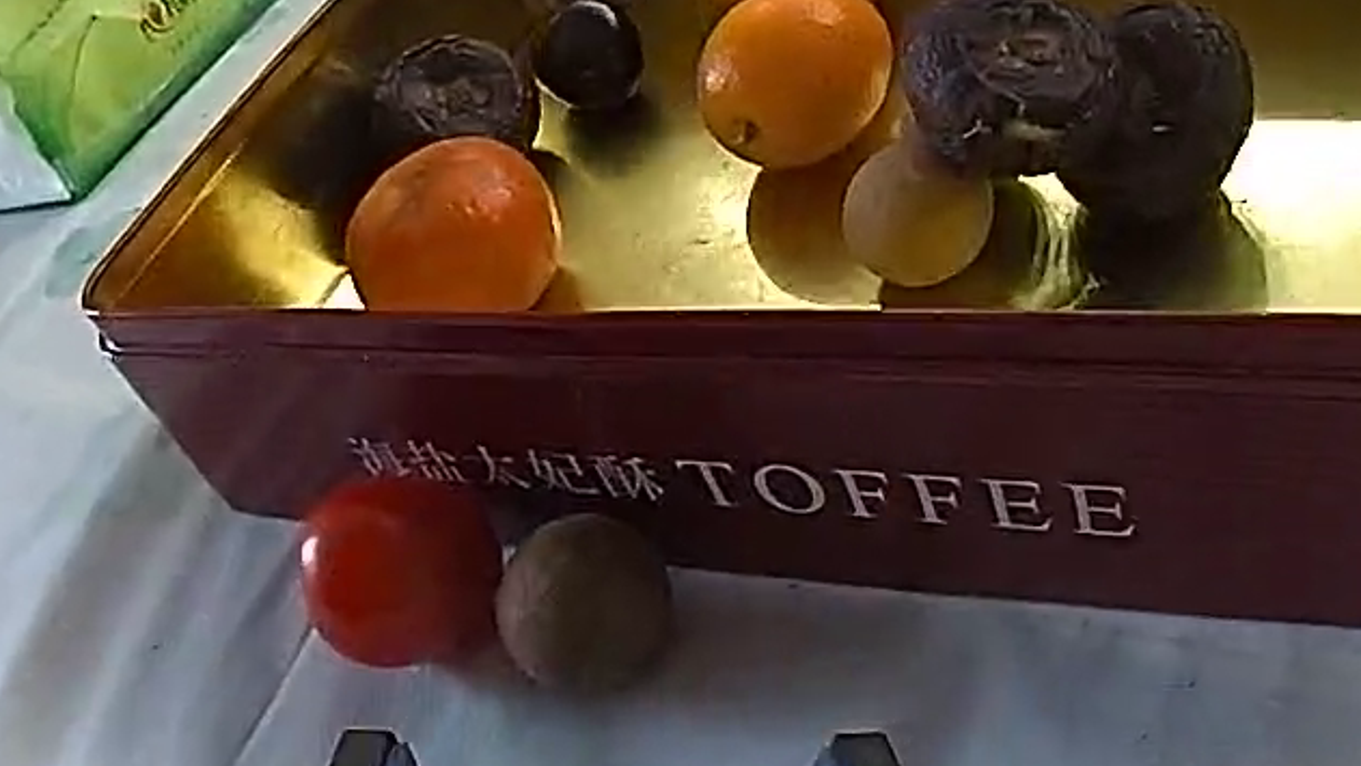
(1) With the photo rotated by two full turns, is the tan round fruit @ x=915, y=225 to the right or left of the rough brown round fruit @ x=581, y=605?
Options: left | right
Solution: right
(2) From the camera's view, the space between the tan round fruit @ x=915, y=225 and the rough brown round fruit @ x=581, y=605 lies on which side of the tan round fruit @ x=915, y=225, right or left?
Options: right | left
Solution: left
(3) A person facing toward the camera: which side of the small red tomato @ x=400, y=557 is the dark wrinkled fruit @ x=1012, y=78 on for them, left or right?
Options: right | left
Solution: left
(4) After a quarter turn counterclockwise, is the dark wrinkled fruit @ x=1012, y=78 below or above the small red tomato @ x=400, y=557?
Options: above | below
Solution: above
